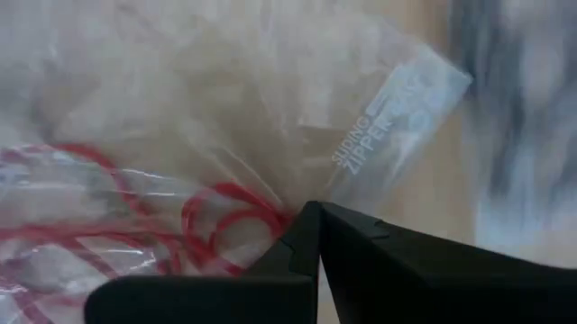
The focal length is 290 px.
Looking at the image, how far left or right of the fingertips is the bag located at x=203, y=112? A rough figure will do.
4 cm left

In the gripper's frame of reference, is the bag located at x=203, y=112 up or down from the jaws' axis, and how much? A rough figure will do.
4 cm up

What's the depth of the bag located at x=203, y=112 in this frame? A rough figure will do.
10 cm

